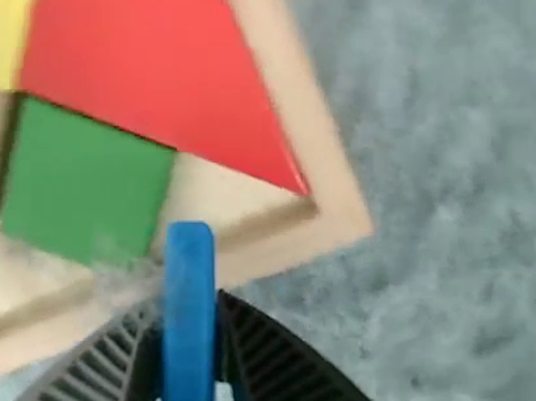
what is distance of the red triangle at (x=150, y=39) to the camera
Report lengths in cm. The red triangle at (x=150, y=39) sits about 12.4 centimetres away.
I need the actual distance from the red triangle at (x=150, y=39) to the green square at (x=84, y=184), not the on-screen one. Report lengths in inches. roughly 1.4 inches
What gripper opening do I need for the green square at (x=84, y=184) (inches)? Maybe 1.5 inches.
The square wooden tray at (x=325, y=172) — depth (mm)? I'd say 131 millimetres.
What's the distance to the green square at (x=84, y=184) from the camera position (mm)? That's 138 millimetres.
